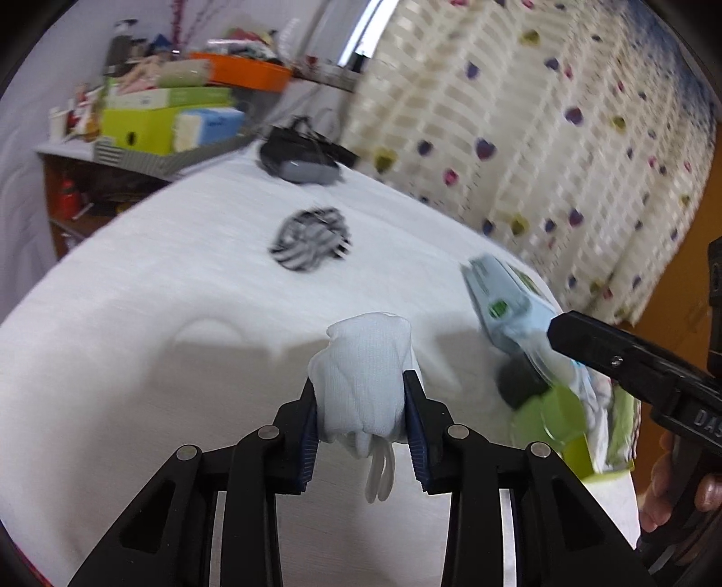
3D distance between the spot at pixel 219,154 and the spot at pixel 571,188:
935 mm.
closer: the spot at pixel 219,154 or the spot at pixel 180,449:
The spot at pixel 180,449.
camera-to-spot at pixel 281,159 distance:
373 mm.
